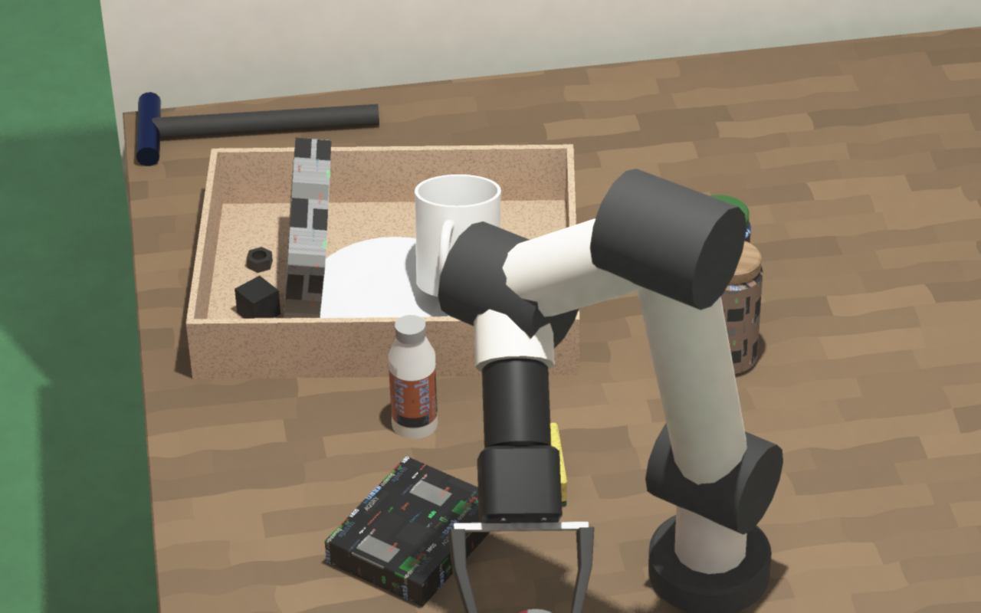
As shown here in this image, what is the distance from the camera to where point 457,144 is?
2996mm

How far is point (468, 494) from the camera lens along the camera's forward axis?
250.6cm

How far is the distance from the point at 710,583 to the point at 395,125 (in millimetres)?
840

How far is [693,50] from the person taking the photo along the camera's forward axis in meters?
3.184

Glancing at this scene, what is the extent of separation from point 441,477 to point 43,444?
1.261 meters

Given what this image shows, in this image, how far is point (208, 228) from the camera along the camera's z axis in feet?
9.126

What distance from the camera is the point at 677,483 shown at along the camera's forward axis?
234.8 centimetres

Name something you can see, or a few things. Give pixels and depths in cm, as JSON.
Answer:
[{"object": "bottle", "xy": [412, 380], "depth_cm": 256.3}, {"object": "box", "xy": [406, 531], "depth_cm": 246.9}]

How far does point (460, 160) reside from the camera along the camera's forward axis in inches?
113.06

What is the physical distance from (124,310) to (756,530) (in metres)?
1.634

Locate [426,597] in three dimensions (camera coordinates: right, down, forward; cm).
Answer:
(-6.0, 27.3, 243.3)

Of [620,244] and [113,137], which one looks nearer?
[620,244]

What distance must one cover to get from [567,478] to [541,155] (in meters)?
0.452

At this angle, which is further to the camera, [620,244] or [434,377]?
[434,377]

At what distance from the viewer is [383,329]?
8.676ft

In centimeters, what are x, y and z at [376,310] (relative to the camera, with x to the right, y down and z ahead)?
(-12.1, 0.4, 275.8)

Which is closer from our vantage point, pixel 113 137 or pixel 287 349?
pixel 287 349

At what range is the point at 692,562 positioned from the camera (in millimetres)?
2411
